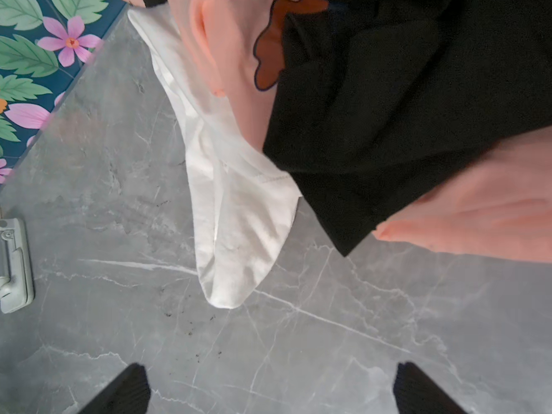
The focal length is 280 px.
[request] Q: lateral offset of the black garment at (x=447, y=64) from the end effector's fingertips. Measure in centimetres. Reply in plain English.
[reply] Just about 6.0 centimetres to the right.
[request] Work out how far left or right the white fabric at (x=244, y=196) is from the claw. Measure in centimetres. Reply in plain English.
[reply] Maybe 1.5 centimetres to the left.
[request] Checking alignment with the cloth at (x=550, y=199): does the arm go left or right? Reply in plain English.
[reply] My answer: right.
[request] Depth to the black garment at (x=447, y=64), please. Measure in centimetres. Reply in plain English.
[reply] Roughly 9.3 centimetres from the viewpoint.
[request] Determine the vertical component, in the gripper camera image, of the white fabric at (x=244, y=196)'s offset from the gripper's pointing line. Measure in centimetres. Reply in plain English.
[reply] You need 1.2 centimetres up.
[request] What distance along the pointing axis separates the jaws from the white fabric at (x=244, y=196) in centimetres? Reply in plain English.
[reply] Estimated 11.7 centimetres.
